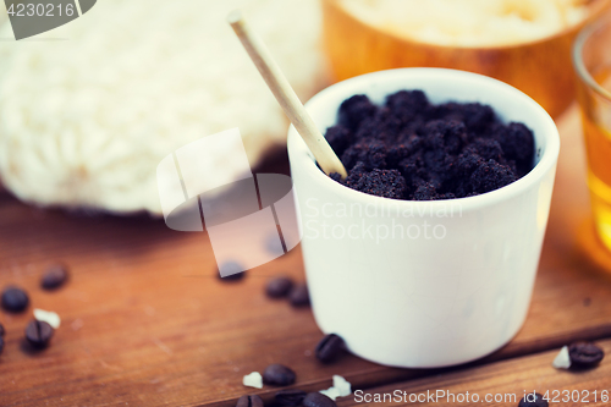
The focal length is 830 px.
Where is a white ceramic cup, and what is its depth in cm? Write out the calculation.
Location: (423, 245)
Endpoints: (394, 364), (464, 73)
Size in pixels = √((464 − 394)² + (364 − 73)²) = 299 px
True size ≈ 8.2 cm
Depth = focal length × true size ÷ size in pixels = 830 × 8.2 ÷ 299 = 22.8 cm
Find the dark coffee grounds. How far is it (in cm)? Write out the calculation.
Location: (428, 147)
Endpoints: (328, 139), (533, 154)
Size in pixels = √((533 − 328)² + (154 − 139)²) = 206 px
True size ≈ 5.9 cm
Depth = focal length × true size ÷ size in pixels = 830 × 5.9 ÷ 206 = 23.8 cm
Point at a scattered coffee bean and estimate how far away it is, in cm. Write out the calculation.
Location: (584, 355)
Endpoints: (568, 353), (604, 356)
Size in pixels = √((604 − 568)² + (356 − 353)²) = 36 px
True size ≈ 1.0 cm
Depth = focal length × true size ÷ size in pixels = 830 × 1.0 ÷ 36 = 23.1 cm
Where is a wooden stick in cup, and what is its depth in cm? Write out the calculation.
Location: (286, 97)
Endpoints: (231, 12), (342, 179)
Size in pixels = √((342 − 231)² + (179 − 12)²) = 201 px
True size ≈ 5.3 cm
Depth = focal length × true size ÷ size in pixels = 830 × 5.3 ÷ 201 = 21.9 cm
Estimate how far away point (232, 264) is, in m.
0.29
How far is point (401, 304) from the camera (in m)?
0.23
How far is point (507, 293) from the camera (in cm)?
23.4
